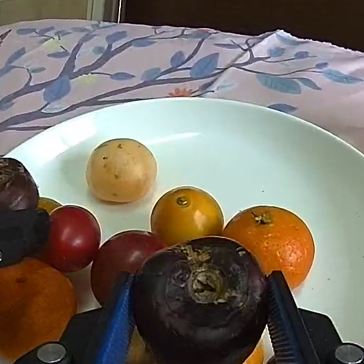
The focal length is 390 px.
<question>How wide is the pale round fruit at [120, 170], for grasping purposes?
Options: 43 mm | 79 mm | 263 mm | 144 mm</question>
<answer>43 mm</answer>
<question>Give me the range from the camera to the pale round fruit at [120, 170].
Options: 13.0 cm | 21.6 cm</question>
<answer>21.6 cm</answer>
